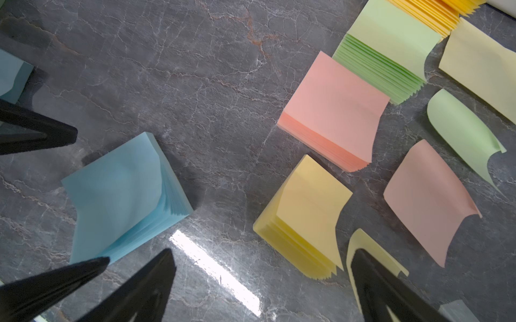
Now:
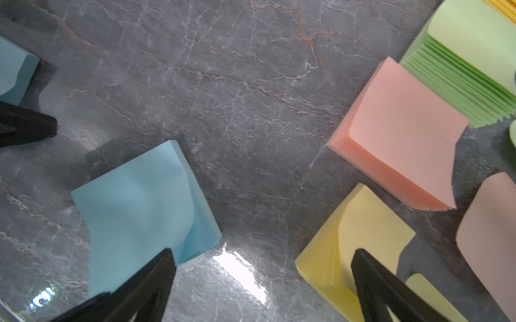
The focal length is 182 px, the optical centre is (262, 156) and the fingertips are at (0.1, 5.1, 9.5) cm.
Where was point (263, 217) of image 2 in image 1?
[225, 188]
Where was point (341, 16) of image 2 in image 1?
[284, 22]
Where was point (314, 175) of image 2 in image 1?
[267, 151]
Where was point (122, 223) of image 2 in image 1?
[104, 200]
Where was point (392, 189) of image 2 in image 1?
[331, 157]
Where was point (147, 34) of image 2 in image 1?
[124, 43]
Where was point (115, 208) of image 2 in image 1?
[100, 189]
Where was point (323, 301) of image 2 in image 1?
[279, 258]
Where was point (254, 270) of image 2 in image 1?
[218, 235]
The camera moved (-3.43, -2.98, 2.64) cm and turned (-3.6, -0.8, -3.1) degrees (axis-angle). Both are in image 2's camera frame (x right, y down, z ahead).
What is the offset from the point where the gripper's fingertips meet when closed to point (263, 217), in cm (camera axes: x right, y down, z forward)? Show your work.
Same point in image 1: (225, 188)
Lens distortion: small
With the camera's turn undone = (225, 188) rotated by (3.6, 0.8, 3.1) degrees = (227, 174)
Shift in y = 174 - 217 = -43 px
Pixels from centre = 174 - 156 = 18 px
Depth = (focal length · move down - pixels from centre · move ahead) / shift = (182 · (-2.98) - 18 · 2.64) / (-43) = (-542.36 - 47.52) / (-43) = -589.88 / (-43) = 13.7 cm
Right of the camera ≈ 0.1 cm
Down from the camera ≈ 4.3 cm
Offset = (right, down, depth) - fingertips = (0.1, 4.3, 13.7) - (0.1, 5.1, 9.5) = (0.0, -0.8, 4.2) cm
Is that point where the fingertips would close? no
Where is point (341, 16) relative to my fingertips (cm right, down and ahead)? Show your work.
Same point in image 1: (284, 22)
Lens distortion: small
With the camera's turn undone = (284, 22) rotated by (3.6, 0.8, 3.1) degrees = (296, 5)
Shift in x = 296 - 341 = -45 px
Pixels from centre = 296 - 262 = 34 px
Depth = (focal length · move right - pixels from centre · move ahead) / shift = (182 · (-3.43) - 34 · 2.64) / (-45) = (-624.26 - 89.76) / (-45) = -714.02 / (-45) = 15.9 cm
Right of the camera ≈ 6.9 cm
Down from the camera ≈ -11.4 cm
Offset = (right, down, depth) - fingertips = (6.9, -11.4, 15.9) - (0.1, 5.1, 9.5) = (6.8, -16.5, 6.4) cm
Is that point where the fingertips would close? no
